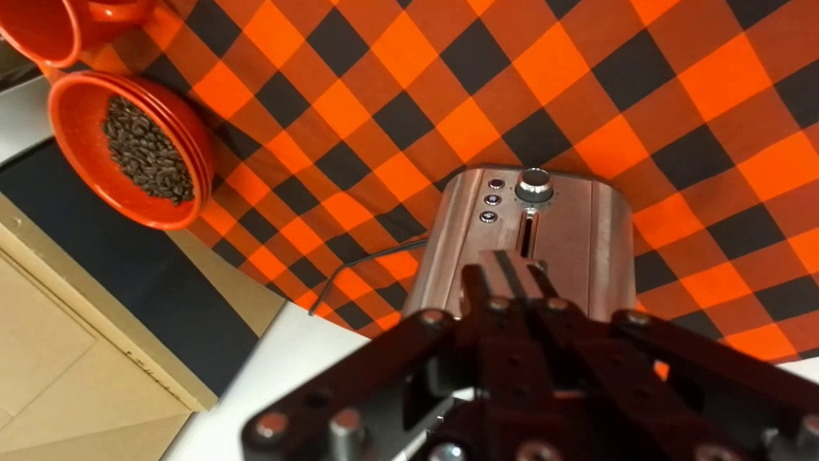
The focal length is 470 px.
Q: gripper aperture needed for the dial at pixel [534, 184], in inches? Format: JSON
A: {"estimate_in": 1.0}
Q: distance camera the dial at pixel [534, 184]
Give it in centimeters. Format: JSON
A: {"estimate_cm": 34.3}
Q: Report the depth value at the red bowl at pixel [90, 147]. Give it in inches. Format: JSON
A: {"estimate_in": 19.1}
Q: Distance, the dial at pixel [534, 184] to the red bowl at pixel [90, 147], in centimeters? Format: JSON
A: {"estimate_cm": 44.8}
